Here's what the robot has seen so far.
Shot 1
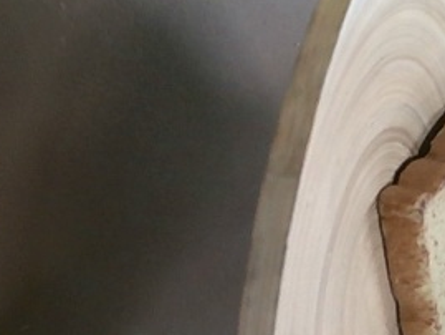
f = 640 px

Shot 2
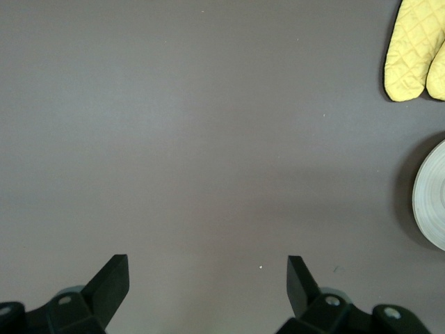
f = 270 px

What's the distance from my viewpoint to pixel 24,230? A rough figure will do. 65 cm
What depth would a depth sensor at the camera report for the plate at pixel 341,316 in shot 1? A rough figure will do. 21 cm
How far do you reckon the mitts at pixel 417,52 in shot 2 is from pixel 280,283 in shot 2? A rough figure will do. 62 cm
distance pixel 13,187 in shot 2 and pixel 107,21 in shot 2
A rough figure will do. 44 cm
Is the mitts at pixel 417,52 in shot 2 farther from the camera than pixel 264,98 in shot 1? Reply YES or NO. YES
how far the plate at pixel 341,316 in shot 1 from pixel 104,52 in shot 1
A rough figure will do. 12 cm
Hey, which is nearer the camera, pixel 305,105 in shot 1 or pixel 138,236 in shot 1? Pixel 305,105 in shot 1
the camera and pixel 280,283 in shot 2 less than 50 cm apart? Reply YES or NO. NO
